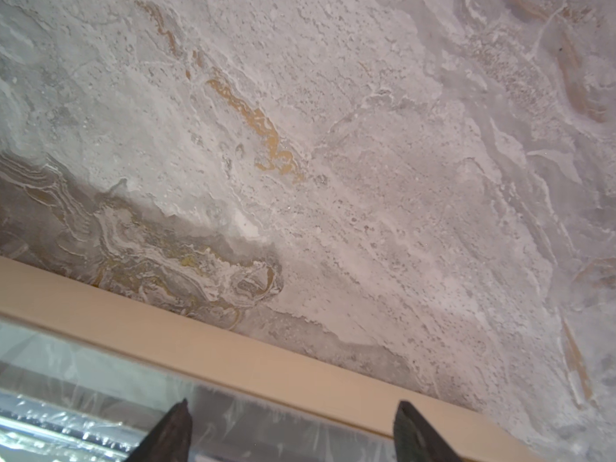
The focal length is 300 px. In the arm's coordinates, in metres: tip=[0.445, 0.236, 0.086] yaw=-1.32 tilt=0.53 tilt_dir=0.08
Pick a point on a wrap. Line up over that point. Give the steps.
Wrap: at (47, 426)
Spot straight below the gripper: (288, 409)
Offset right in the image: about -0.078 m
Offset up in the image: about -0.002 m
Image right, in the arm's axes = (cos(yaw), sin(yaw)) = (cos(-1.32), sin(-1.32)) = (0.248, -0.969)
Image up, in the arm's axes = (-sin(yaw), cos(yaw)) = (0.969, 0.248)
Move = offset right * image right + offset up * image up = -0.078 * (0.248, -0.969) + (-0.002) * (0.969, 0.248) = (-0.021, 0.075) m
Goal = tip + move = (0.445, 0.236) + (-0.021, 0.075) = (0.424, 0.311) m
Length of the move = sqrt((-0.021)^2 + 0.075^2) = 0.078 m
Lined up before the move (within 0.02 m)? 0.078 >= 0.02, so no
